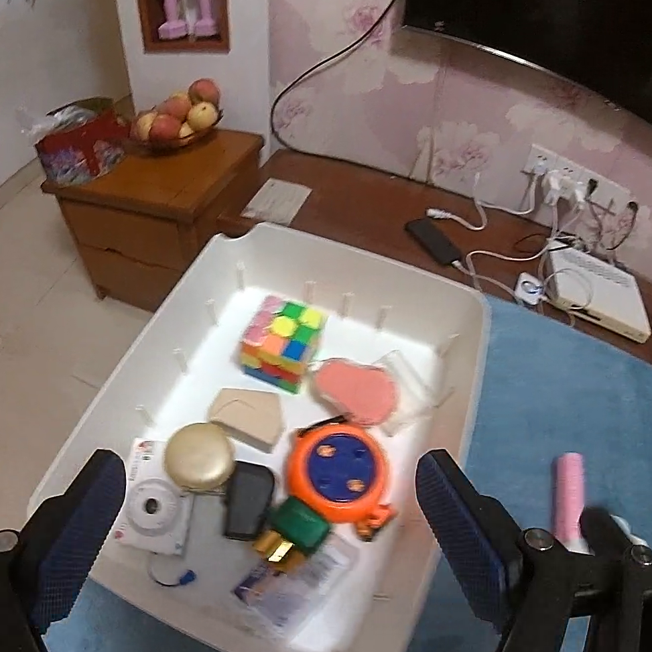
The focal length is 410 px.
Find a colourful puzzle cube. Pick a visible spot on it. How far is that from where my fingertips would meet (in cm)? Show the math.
Where the fingertips would meet: at (266, 451), depth: about 13.1 cm
Colourful puzzle cube: at (278, 347), depth: about 31.9 cm
Forward = object depth - fingertip depth = 31.9 - 13.1 = 18.8 cm
Right of the fingertips: about 0.9 cm
Down from the fingertips: about -3.2 cm
Total distance = sqrt(forward^2 + right^2 + down^2) = sqrt(18.8^2 + 0.9^2 + (-3.2)^2) = 19.1 cm
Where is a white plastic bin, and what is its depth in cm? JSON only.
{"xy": [382, 305], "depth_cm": 36.6}
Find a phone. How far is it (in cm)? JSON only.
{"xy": [431, 238], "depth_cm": 90.5}
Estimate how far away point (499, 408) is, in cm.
34.3
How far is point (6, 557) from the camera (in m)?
0.062
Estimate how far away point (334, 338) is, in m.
0.389
